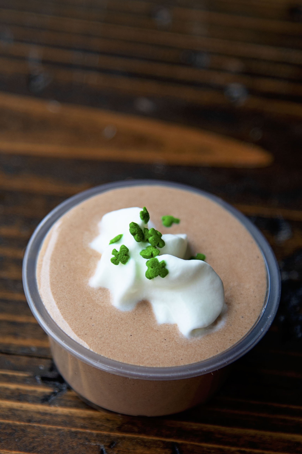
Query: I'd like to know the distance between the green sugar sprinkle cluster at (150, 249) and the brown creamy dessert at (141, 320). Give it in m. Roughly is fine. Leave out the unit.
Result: 0.02
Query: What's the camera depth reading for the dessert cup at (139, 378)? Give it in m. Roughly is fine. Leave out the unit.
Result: 0.19
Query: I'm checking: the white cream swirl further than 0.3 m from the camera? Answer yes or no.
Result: no
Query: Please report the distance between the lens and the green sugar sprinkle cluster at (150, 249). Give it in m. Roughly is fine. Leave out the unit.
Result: 0.20
